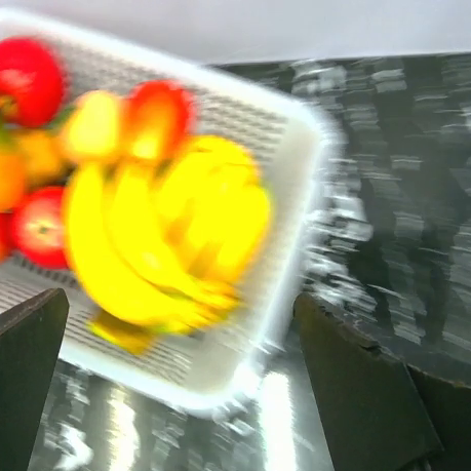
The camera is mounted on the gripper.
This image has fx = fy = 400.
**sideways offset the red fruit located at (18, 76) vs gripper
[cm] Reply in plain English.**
The lateral shift required before the jaws line up with the red fruit located at (18, 76) is 15 centimeters to the left.

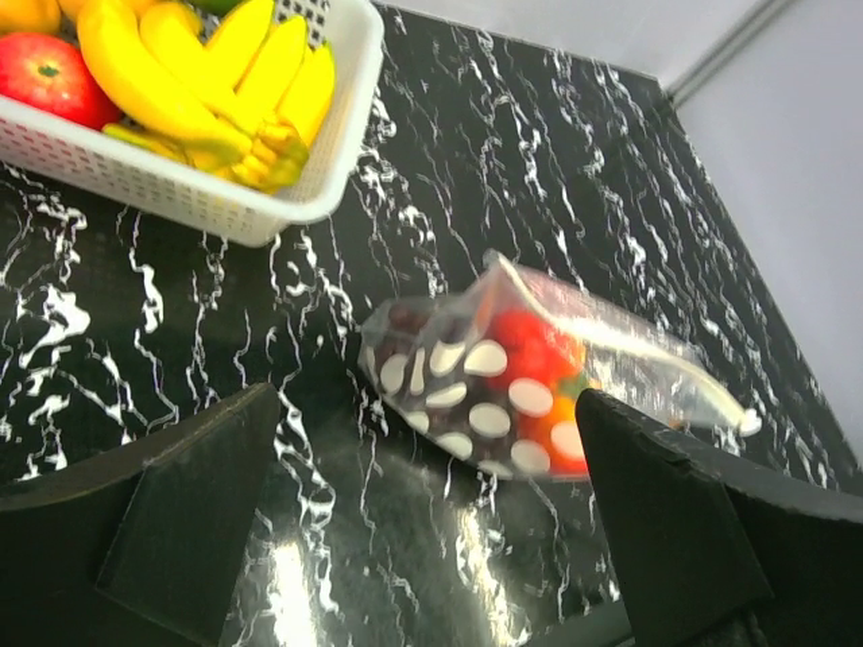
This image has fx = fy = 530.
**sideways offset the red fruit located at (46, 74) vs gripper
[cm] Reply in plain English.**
The lateral shift required before the jaws line up with the red fruit located at (46, 74) is 24 centimeters to the left.

